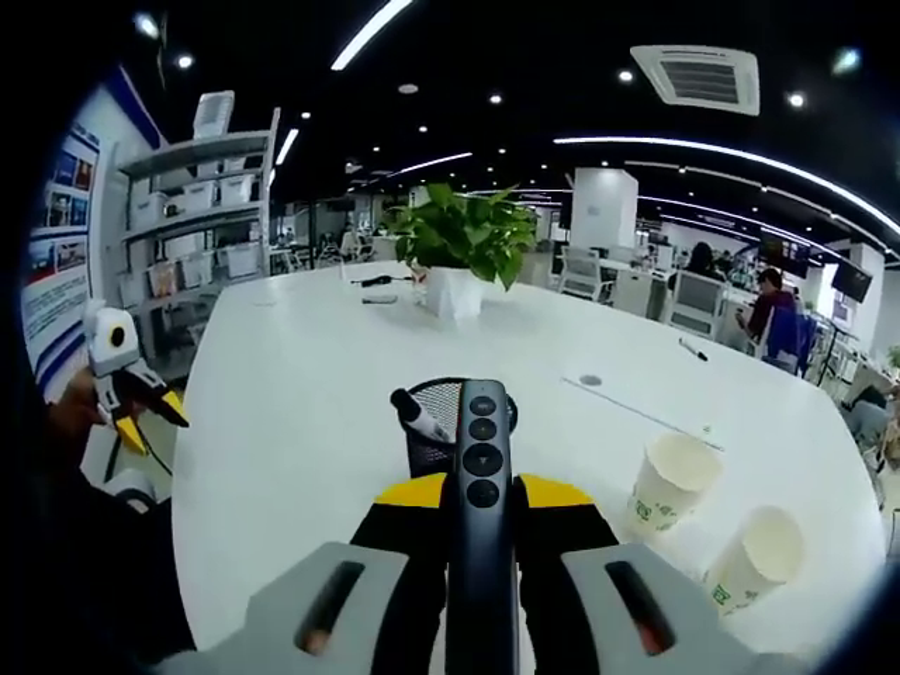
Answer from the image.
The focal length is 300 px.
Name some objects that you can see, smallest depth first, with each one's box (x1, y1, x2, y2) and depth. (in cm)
1. white paper cup: [627, 433, 721, 536]; 16.5 cm
2. black mesh pen holder: [398, 377, 518, 478]; 19.2 cm
3. green potted plant: [388, 184, 536, 319]; 60.4 cm
4. white storage box: [226, 245, 259, 278]; 179.5 cm
5. white office chair: [665, 271, 726, 342]; 196.3 cm
6. white office chair: [558, 246, 613, 302]; 311.8 cm

